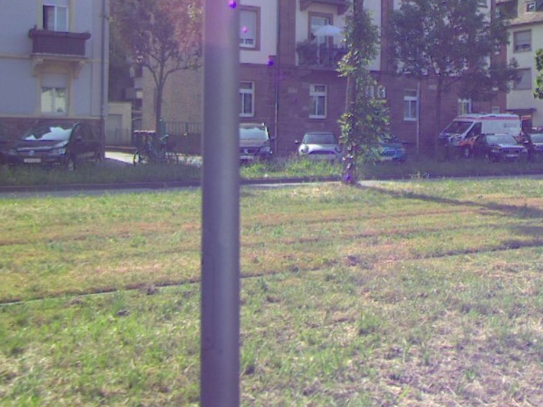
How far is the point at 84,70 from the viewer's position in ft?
114

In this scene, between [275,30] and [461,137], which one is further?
[461,137]

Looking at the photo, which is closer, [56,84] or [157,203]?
[157,203]

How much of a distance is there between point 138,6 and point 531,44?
4586cm

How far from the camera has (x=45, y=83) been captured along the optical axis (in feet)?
113

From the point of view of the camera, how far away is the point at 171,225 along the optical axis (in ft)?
33.1

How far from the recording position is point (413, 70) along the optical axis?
3568 cm

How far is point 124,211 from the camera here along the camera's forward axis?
11.5 m

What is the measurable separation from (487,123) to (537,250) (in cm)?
3642

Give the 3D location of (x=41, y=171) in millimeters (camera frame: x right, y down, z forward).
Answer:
(-6241, -871, 21428)

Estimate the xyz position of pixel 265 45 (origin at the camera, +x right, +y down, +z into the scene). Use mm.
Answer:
(-332, -7787, 39102)

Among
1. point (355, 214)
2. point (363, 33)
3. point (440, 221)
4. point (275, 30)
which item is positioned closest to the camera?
point (440, 221)

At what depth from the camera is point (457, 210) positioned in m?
11.5

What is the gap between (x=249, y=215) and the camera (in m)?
10.9

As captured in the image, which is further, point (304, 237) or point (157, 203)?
point (157, 203)

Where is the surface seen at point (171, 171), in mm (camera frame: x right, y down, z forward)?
(-2946, -944, 23256)

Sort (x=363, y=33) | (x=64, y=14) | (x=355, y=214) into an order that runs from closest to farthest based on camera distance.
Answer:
(x=355, y=214)
(x=363, y=33)
(x=64, y=14)

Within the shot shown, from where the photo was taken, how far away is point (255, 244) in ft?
27.4

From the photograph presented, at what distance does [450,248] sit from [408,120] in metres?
37.0

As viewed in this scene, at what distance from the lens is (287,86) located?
39690mm

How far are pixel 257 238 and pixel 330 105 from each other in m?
32.6

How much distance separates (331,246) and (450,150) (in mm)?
26444

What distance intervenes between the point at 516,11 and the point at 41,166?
52.4 m
